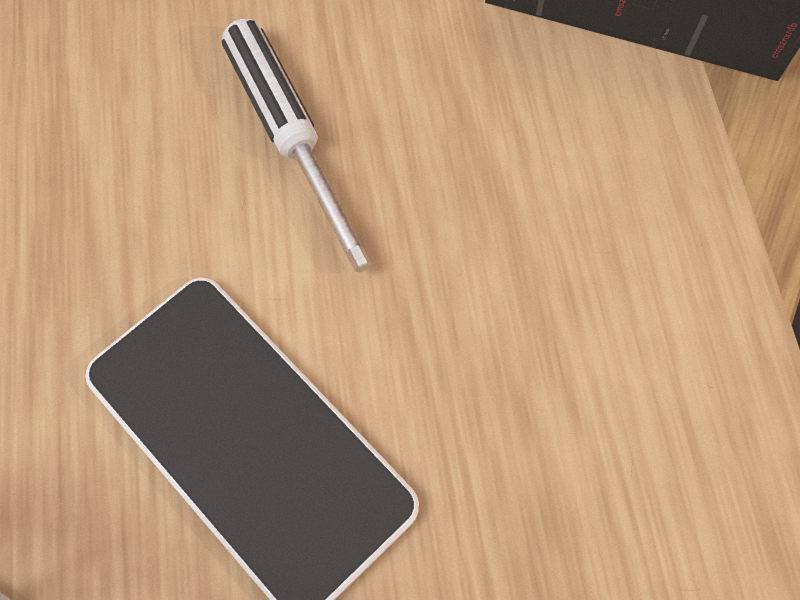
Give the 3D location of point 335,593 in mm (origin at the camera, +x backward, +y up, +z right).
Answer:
(-361, -118, -26)

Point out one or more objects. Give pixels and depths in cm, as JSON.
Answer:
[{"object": "phone", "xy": [252, 445], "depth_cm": 38.2}]

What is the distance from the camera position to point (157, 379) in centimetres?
39.3

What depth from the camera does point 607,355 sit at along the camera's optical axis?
0.405m

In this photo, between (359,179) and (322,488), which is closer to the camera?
(322,488)

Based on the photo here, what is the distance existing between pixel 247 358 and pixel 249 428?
0.032m

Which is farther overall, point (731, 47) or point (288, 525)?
point (731, 47)

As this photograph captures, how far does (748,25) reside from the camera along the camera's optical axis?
43.1cm

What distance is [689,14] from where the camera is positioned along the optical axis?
1.435ft

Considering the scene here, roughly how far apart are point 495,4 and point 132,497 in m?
0.306

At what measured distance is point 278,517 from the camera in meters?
0.371

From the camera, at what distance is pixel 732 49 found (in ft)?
1.473

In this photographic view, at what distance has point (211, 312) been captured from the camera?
1.329 ft

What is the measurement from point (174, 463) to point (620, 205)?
23.8cm

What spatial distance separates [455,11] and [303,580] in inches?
11.72

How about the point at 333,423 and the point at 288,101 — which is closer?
the point at 333,423

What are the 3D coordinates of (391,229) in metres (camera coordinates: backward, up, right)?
(-0.429, 0.034, -0.004)

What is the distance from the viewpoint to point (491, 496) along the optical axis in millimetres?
382
